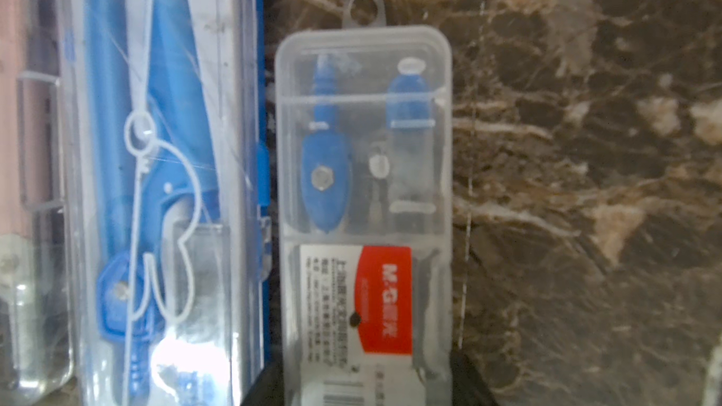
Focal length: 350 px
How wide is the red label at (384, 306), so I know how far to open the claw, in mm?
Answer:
13 mm.
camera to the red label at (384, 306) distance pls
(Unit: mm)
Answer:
82 mm.
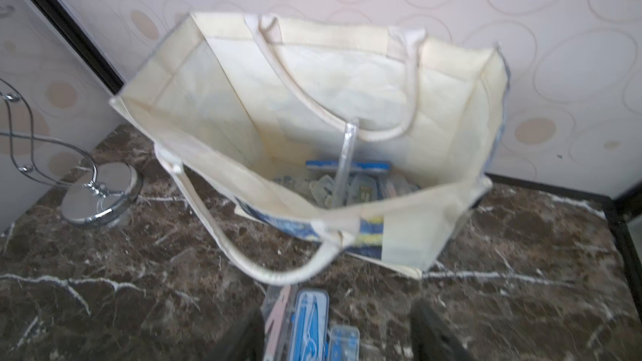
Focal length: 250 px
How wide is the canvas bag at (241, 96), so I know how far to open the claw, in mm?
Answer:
279 mm.
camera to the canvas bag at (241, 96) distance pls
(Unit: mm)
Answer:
394 mm.
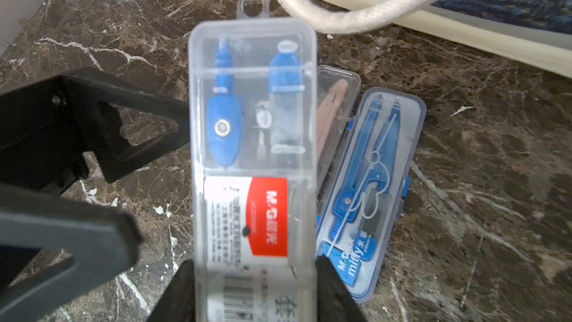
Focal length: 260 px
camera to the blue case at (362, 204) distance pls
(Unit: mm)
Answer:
200 mm.
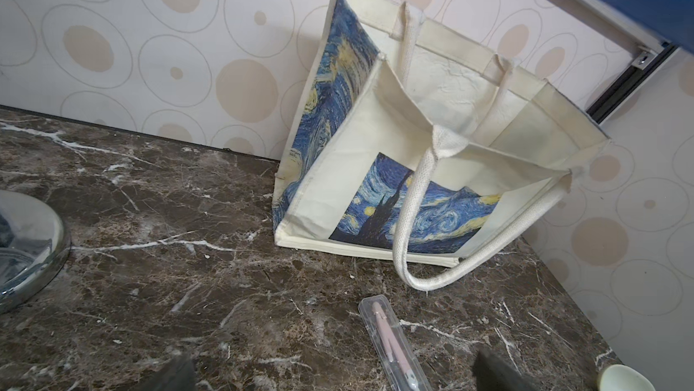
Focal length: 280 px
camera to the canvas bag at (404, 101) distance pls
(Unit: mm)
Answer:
230 mm.
